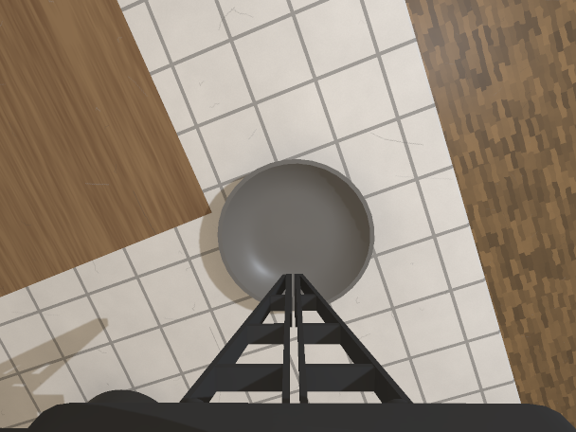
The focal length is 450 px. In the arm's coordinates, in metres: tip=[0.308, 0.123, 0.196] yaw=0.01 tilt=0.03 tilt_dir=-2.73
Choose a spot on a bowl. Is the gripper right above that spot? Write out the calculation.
Bowl: at (296, 229)
Going straight down, the gripper lands at: (297, 203)
Offset right in the image ~ -0.001 m
Offset up in the image ~ -0.020 m
Image right, in the arm's axes = (cos(yaw), sin(yaw)) = (cos(0.01), sin(0.01)) = (1.000, 0.010)
Image up, in the arm's axes = (-sin(yaw), cos(yaw)) = (-0.010, 1.000)
Move = offset right * image right + offset up * image up = -0.001 * (1.000, 0.010) + (-0.020) * (-0.010, 1.000) = (-0.001, -0.020) m
Goal = tip + move = (0.308, 0.123) + (-0.001, -0.020) = (0.307, 0.103) m
Length of the move = sqrt((-0.001)**2 + (-0.020)**2) = 0.02002 m
Lined up (within 0.02 m)? 0.02002 >= 0.02, so no
